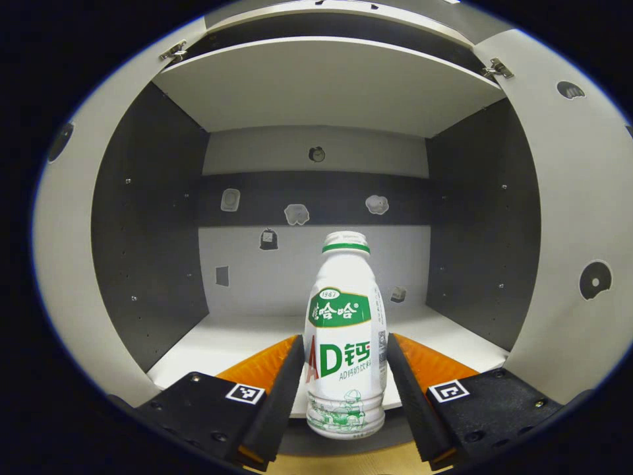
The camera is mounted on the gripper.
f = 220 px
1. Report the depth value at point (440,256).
37.3 cm
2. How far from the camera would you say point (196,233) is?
37.9 cm
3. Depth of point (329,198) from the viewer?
40.2 cm
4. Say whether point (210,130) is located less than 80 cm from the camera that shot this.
Yes
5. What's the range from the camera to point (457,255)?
31.5 cm
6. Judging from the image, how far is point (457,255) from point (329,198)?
27.3 cm
